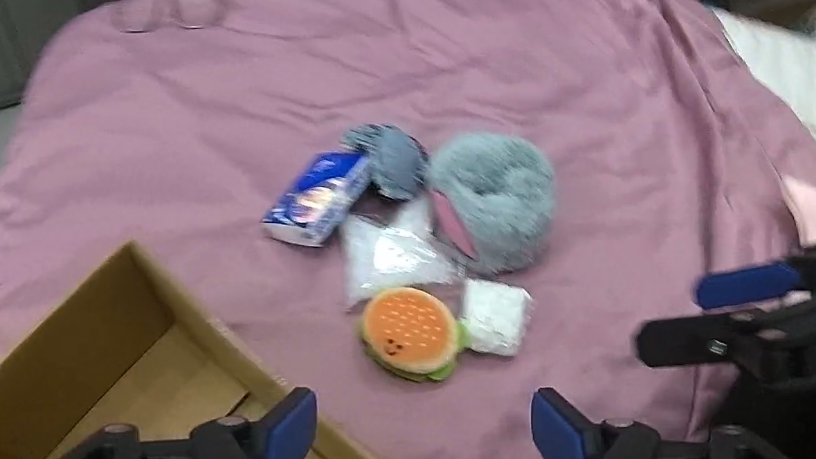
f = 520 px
distant one of the fluffy grey-blue plush at [497, 180], the pink bedspread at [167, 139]: pink bedspread
the blue tissue pack span (inches): 3.1
the fluffy grey-blue plush at [497, 180] → the blue tissue pack at [317, 201] length (inches): 4.6
camera depth of the blue tissue pack (inches): 12.9
distance camera to the cardboard box at [128, 349] (inches): 10.8
